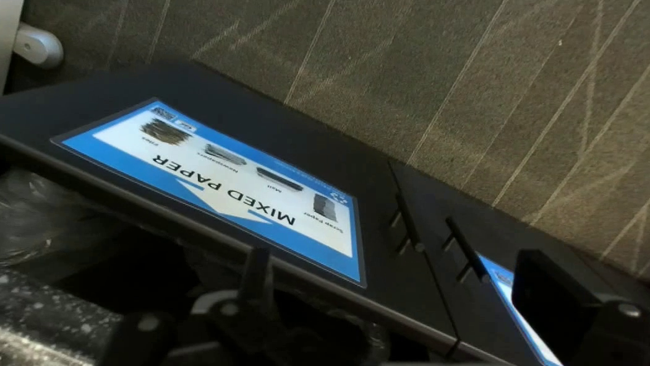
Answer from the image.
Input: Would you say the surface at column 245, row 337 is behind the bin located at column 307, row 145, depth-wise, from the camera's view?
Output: Nope.
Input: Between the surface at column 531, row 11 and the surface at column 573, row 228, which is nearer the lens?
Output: surface at column 531, row 11
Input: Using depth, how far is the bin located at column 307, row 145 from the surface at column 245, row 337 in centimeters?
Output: 62.9
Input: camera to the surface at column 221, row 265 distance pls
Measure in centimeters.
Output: 40.6
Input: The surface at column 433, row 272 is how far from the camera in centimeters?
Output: 49.8
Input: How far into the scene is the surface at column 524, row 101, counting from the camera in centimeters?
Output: 97.1
